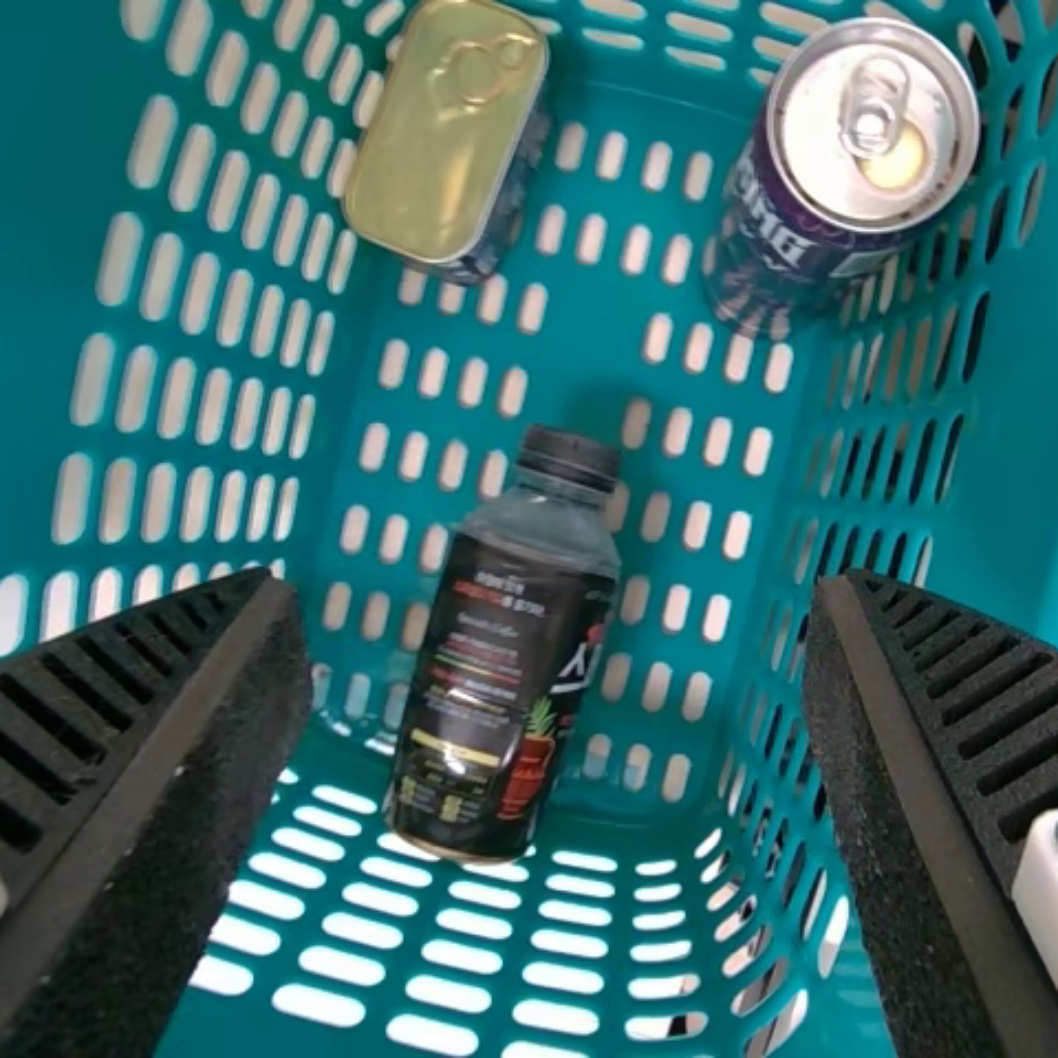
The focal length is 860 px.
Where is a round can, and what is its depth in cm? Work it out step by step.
Pixel: (862, 144)
Opposite edges: (761, 112), (898, 249)
Size in pixels = √((898 - 761)² + (249 - 112)²) = 194 px
Physical size ≈ 5.0 cm
Distance = focal length · physical size / size in pixels = 860 · 5.0 / 194 = 22.2 cm
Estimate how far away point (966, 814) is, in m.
0.076
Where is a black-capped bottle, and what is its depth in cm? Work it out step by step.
Pixel: (514, 638)
Opposite edges: (451, 855), (572, 433)
Size in pixels = √((572 - 451)² + (855 - 433)²) = 439 px
Physical size ≈ 16.0 cm
Distance = focal length · physical size / size in pixels = 860 · 16.0 / 439 = 31.3 cm
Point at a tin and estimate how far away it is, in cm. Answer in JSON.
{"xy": [455, 137], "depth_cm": 32.2}
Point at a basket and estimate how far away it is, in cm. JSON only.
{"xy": [181, 384], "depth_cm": 27.1}
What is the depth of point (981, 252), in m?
0.232
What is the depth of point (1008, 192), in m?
0.226
